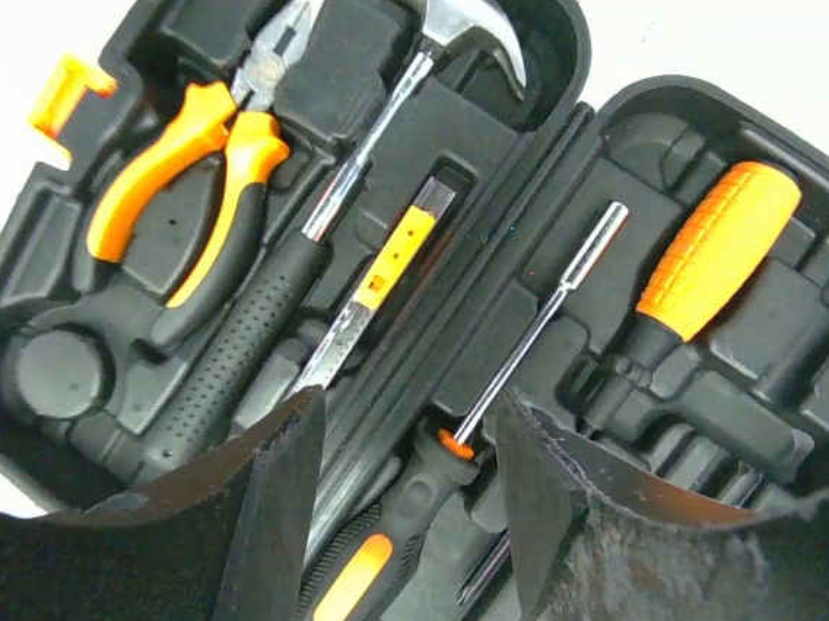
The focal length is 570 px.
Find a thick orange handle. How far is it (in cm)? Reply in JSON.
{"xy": [731, 231], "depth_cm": 18.5}
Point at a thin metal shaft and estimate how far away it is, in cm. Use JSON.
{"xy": [602, 233], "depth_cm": 19.4}
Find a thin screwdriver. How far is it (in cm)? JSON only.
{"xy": [368, 563], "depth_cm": 19.6}
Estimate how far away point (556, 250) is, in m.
0.20
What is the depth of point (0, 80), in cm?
23.6
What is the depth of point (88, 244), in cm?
20.6
